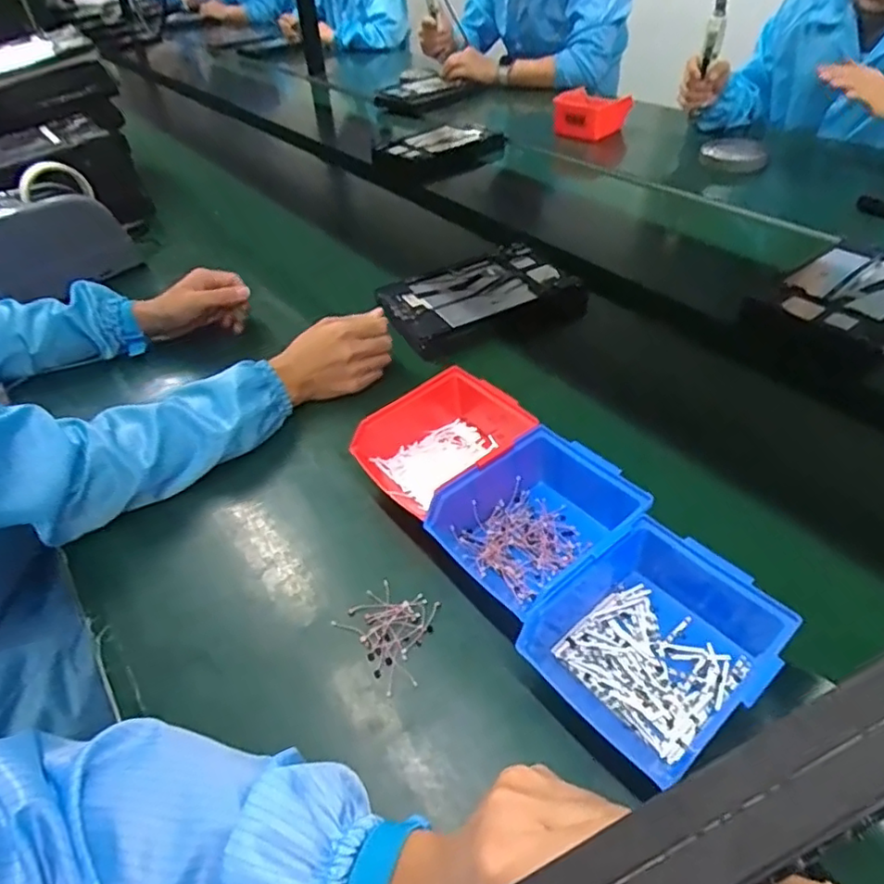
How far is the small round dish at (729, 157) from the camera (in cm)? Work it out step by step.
Edges: (699, 156), (768, 156)
Real span ≈ 12.9 cm
Apparent span = 768 - 699 = 69 px
Focal length ≈ 610 px
Distance = focal length * real span / apparent span = 610 * 12.9 / 69 = 114.0 cm
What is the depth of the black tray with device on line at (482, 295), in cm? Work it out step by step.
Edges: (397, 332), (575, 277)
Real span ≈ 25.2 cm
Apparent span = sqrt((575 - 397)^2 + (332 - 277)^2) = 186 px
Distance = focal length * real span / apparent span = 610 * 25.2 / 186 = 82.6 cm
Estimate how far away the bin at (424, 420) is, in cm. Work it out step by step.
Edges: (375, 484), (495, 386)
Real span ≈ 14.8 cm
Apparent span = sqrt((495 - 375)^2 + (484 - 386)^2) = 155 px
Distance = focal length * real span / apparent span = 610 * 14.8 / 155 = 58.2 cm
